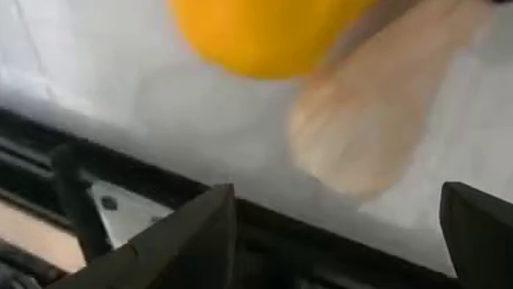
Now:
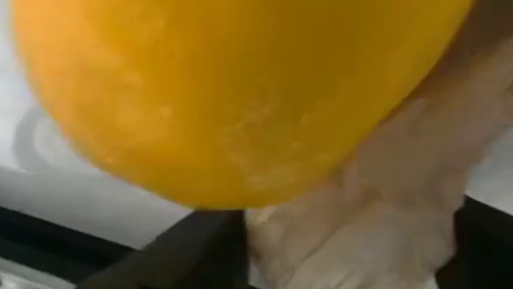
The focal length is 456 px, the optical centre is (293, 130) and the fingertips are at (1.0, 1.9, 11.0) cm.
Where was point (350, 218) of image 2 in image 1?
[342, 104]
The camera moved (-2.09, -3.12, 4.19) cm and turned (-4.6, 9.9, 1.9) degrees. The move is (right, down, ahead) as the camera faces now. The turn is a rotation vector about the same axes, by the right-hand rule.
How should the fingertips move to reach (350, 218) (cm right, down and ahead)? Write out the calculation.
Same point in image 1: (342, 104)
Lens distortion: small
Corrected for the turn = (342, 104) rotated by (4.6, -9.9, -1.9) degrees = (262, 67)
Parallax in y = 67 - 218 = -151 px
Pixels from centre = 67 - 130 = -63 px
Depth = (focal length * move down - pixels from centre * move ahead) / parallax = (456 * (-3.12) - (-63) * 4.19) / (-151) = (-1422.72 - (-263.97)) / (-151) = -1158.75 / (-151) = 7.7 cm
Right of the camera = (x - centre x) * depth / focal length = (350 - 293) * 7.7 / 456 = 1.0 cm
Down from the camera = (y - centre y) * depth / focal length = (218 - 130) * 7.7 / 456 = 1.5 cm
Offset = (right, down, depth) - fingertips = (1.0, 1.5, 7.7) - (1.0, 1.9, 11.0) = (0.0, -0.4, -3.3) cm
Between the fingers? maybe
